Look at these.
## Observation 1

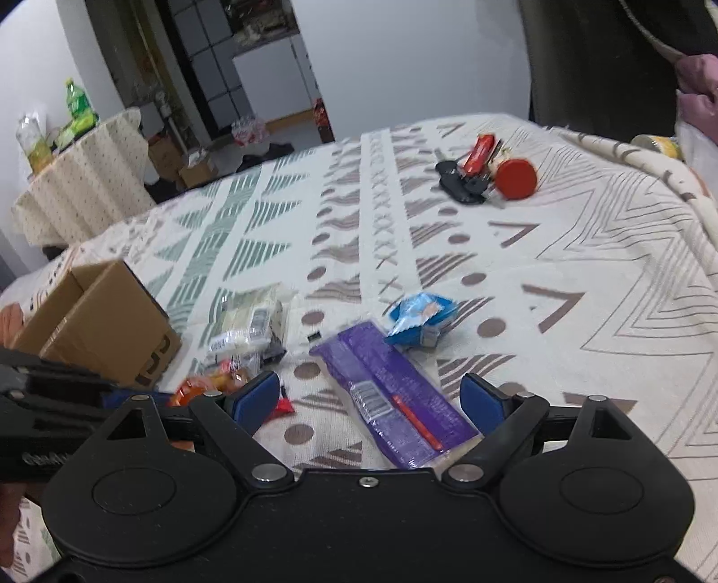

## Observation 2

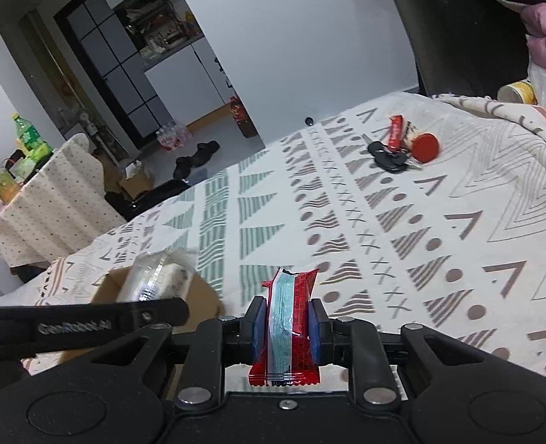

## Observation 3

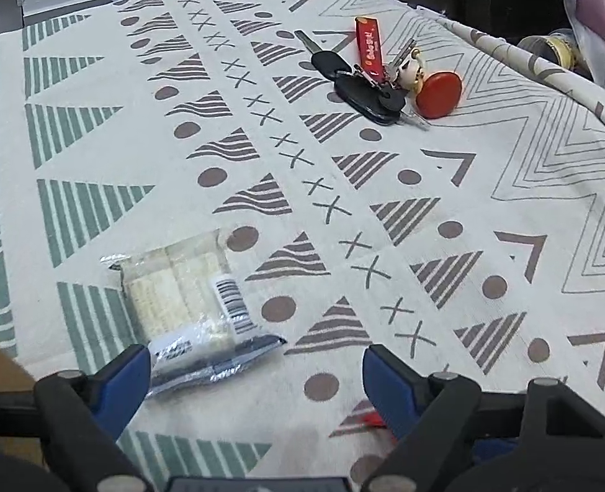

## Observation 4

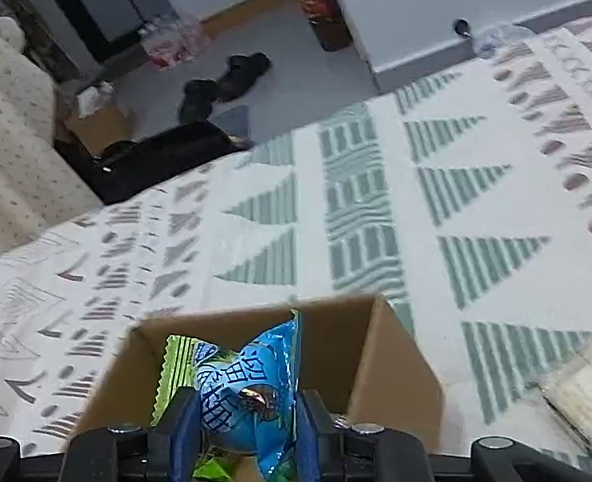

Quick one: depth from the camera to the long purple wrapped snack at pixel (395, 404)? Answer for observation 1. 15.7 cm.
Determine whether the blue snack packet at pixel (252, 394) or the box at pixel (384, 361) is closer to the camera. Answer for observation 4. The blue snack packet.
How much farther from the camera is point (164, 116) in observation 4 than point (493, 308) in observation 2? 197.6 cm.
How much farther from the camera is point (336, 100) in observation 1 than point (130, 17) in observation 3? 87.8 cm.
